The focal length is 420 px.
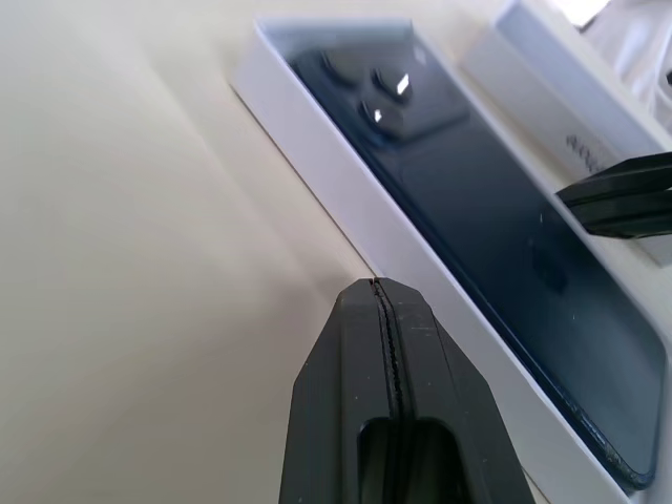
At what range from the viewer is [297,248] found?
0.371 ft

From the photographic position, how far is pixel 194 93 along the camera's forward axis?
0.409 feet

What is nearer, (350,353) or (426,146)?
(350,353)

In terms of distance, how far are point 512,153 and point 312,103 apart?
0.101 meters

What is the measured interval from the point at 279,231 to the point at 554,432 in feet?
0.281

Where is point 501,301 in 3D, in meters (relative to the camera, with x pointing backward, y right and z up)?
(-0.107, 0.042, -0.012)

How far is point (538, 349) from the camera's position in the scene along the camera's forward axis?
104 mm

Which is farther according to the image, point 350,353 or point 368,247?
point 368,247

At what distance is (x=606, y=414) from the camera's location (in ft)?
0.345

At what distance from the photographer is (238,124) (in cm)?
12.6

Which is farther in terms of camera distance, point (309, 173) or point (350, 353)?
point (309, 173)

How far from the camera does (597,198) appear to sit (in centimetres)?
17.5

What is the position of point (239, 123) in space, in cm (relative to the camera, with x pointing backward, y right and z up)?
(-12.6, -3.0, 4.0)

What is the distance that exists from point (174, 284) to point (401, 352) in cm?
5.4

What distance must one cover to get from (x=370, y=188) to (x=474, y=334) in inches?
1.79

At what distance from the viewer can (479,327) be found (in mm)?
102

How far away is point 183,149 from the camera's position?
4.41 inches

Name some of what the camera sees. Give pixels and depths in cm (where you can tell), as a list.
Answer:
- lid (546, 100)
- shallow white box (347, 201): 11.4 cm
